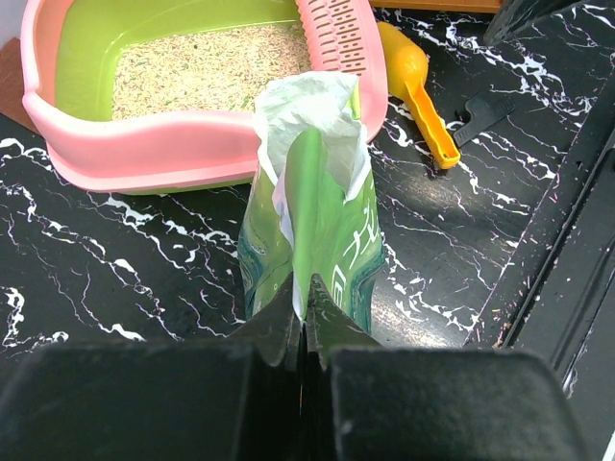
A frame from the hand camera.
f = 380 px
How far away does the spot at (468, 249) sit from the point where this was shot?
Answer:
43.0 cm.
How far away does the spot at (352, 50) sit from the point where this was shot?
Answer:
39.6 cm.
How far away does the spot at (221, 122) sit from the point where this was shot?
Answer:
32.6 cm.
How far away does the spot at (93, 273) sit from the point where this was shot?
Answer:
42.6 cm.
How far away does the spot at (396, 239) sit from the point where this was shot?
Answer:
43.4 cm.
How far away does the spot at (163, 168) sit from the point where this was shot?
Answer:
36.0 cm.
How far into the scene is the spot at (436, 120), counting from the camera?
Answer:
44.6 cm.
